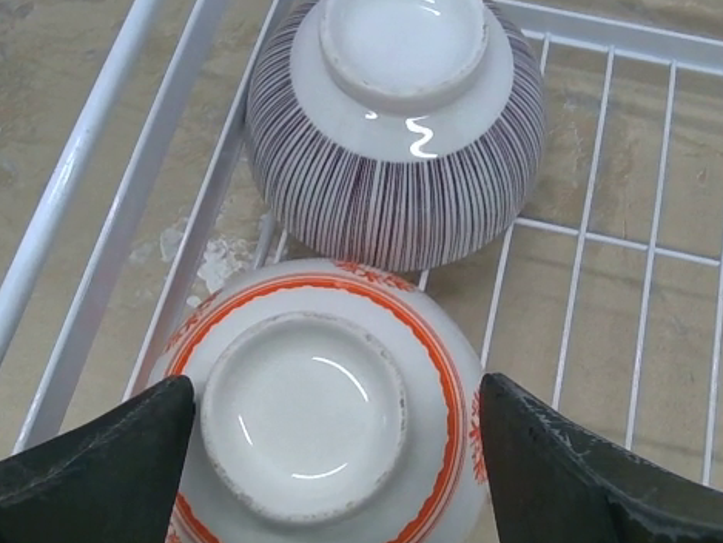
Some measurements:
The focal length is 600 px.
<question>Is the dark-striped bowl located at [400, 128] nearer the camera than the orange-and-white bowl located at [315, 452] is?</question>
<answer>no</answer>
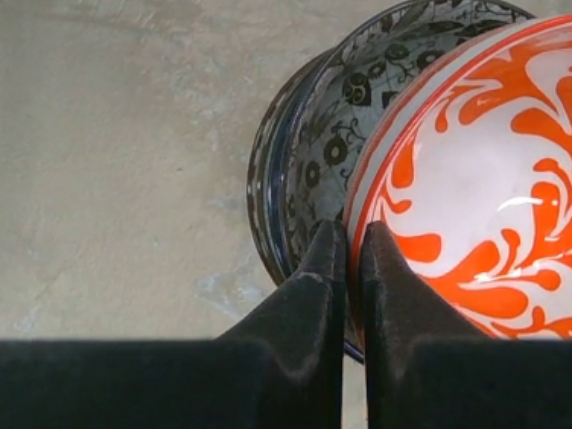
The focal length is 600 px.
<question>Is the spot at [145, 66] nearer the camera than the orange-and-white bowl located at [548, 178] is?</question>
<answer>no</answer>
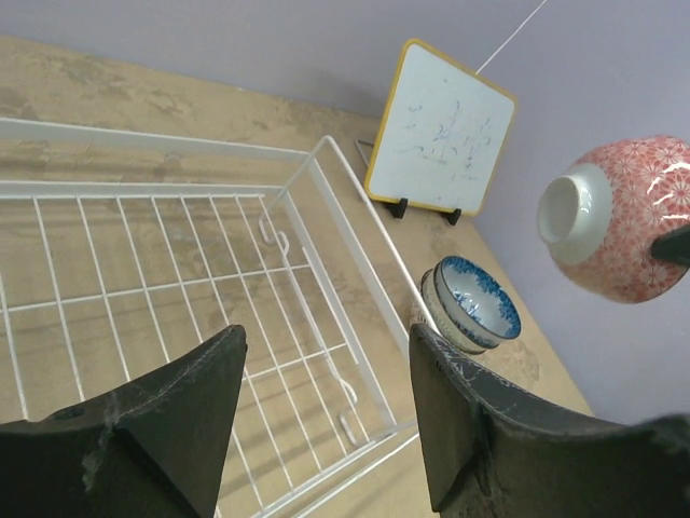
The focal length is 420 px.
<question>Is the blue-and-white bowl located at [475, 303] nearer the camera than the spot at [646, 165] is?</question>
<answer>no</answer>
